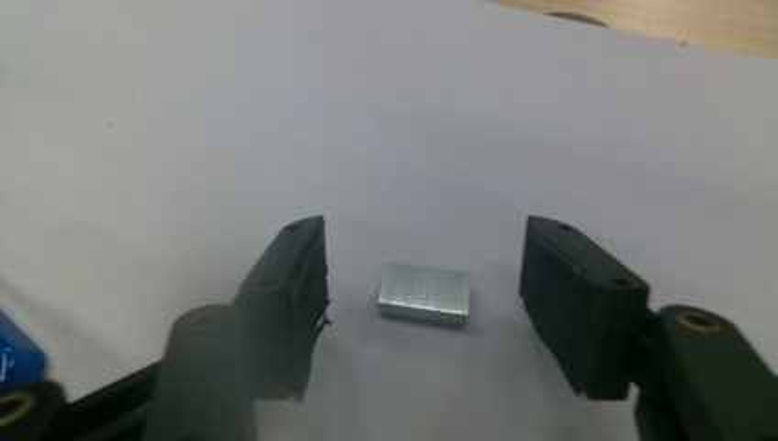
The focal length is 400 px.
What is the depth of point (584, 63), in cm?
16.4
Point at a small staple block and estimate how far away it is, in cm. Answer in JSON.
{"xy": [424, 294], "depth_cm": 10.7}
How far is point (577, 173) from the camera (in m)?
0.134
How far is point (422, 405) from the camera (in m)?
0.098
